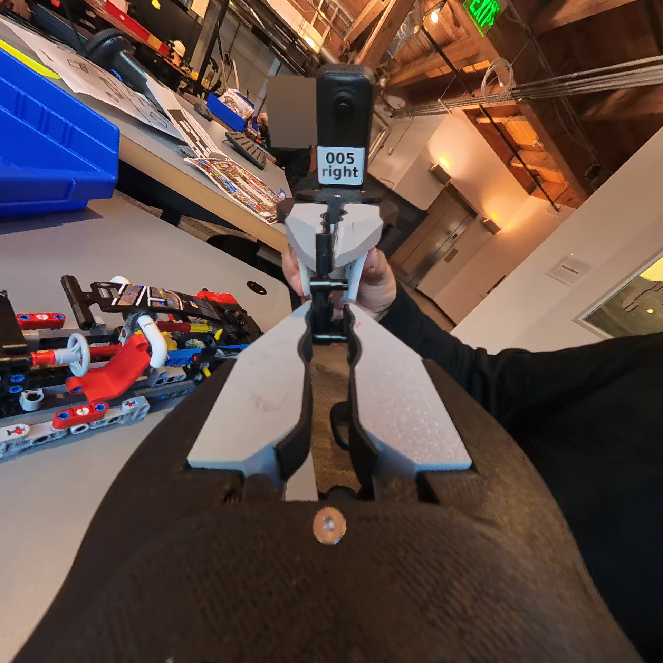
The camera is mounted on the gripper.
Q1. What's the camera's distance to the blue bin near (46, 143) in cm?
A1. Estimated at 31.0 cm.

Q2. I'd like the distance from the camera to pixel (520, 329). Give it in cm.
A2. Approximately 250.3 cm.

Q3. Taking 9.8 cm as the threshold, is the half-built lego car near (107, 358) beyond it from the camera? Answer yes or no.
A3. yes

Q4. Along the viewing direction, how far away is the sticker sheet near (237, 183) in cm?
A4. Looks like 51.8 cm.

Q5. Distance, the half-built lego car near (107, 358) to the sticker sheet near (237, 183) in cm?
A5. I get 43.8 cm.

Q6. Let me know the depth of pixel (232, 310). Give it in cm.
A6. Roughly 25.7 cm.

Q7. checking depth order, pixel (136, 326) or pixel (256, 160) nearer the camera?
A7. The nearer one is pixel (136, 326).

